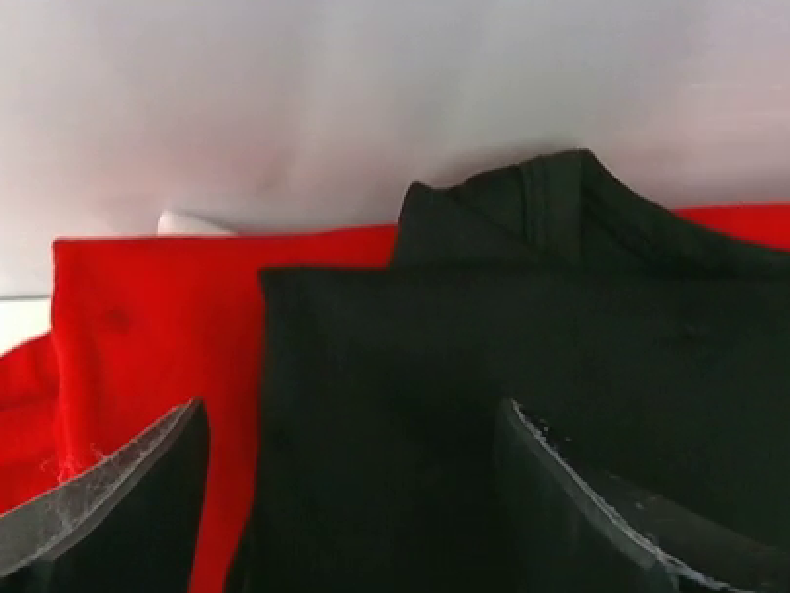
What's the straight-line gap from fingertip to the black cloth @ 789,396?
About 85 mm from the black cloth @ 789,396.

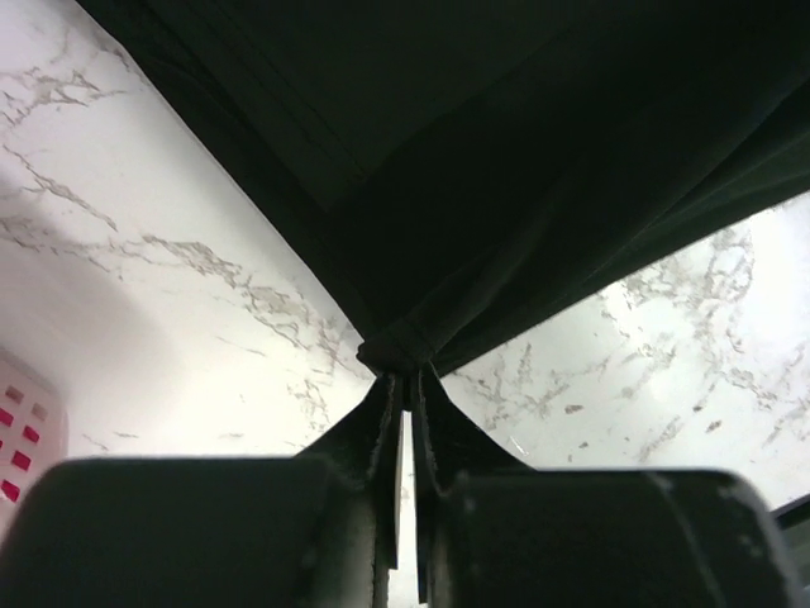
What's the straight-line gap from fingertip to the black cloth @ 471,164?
About 79 mm from the black cloth @ 471,164.

